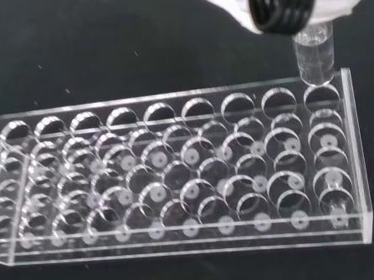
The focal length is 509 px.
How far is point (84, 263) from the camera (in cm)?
34.9
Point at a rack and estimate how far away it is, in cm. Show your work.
Location: (164, 171)
Edge pixels: (151, 96), (162, 255)
Apparent span = √((162 − 151)² + (255 − 96)²) = 159 px
Real span ≈ 11.9 cm
Distance from the camera = focal length × real span / apparent span = 509 × 11.9 / 159 = 38.1 cm
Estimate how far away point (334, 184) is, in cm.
33.4
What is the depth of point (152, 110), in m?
0.39
